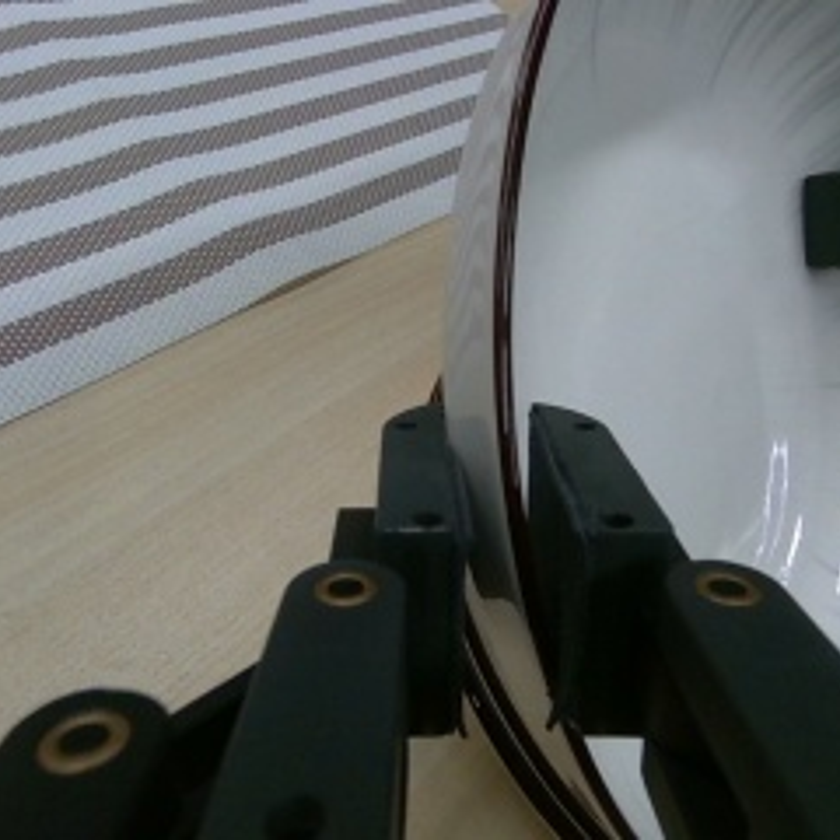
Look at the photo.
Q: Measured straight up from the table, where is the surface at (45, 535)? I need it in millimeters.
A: roughly 0 millimetres
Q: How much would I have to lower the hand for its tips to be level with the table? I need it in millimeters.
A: roughly 75 millimetres
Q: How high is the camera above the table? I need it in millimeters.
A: roughly 163 millimetres
